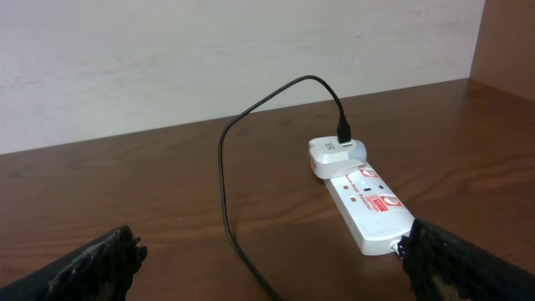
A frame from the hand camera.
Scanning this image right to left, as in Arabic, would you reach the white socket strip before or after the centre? before
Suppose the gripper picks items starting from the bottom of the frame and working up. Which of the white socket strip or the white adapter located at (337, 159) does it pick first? the white socket strip
